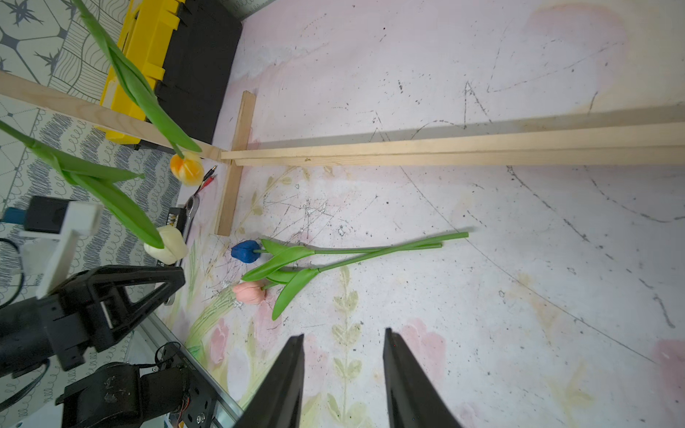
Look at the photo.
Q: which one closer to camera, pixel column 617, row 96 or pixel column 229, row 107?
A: pixel column 617, row 96
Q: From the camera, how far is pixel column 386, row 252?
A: 27.1 cm
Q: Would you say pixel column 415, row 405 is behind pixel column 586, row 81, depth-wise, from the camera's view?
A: no
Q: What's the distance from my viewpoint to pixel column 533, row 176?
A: 21.3 cm
